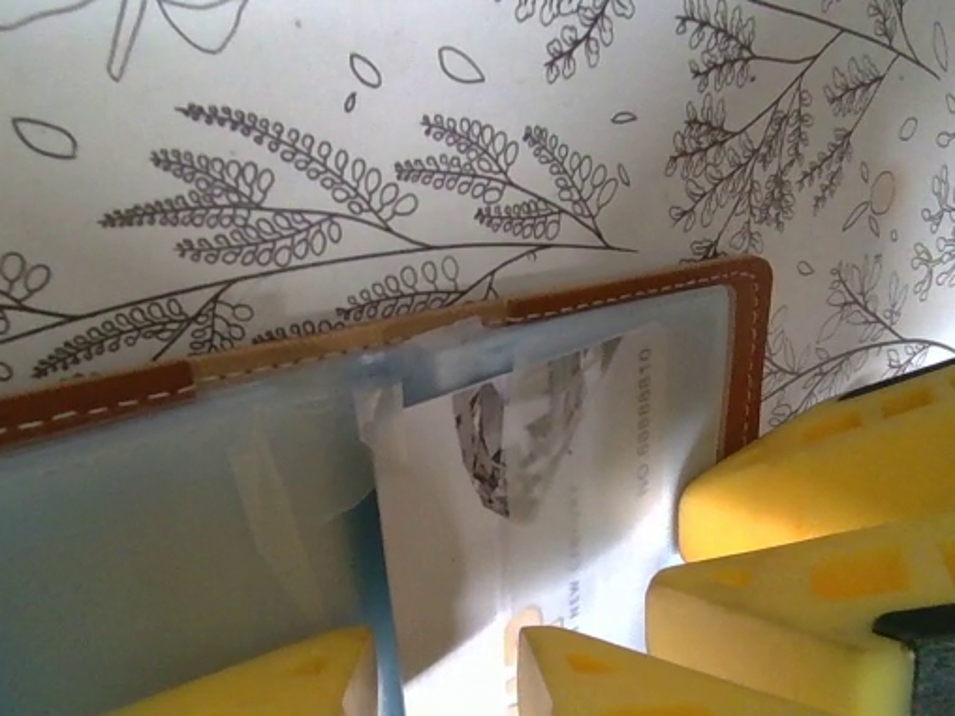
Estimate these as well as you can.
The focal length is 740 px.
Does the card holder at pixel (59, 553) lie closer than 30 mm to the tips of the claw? Nope
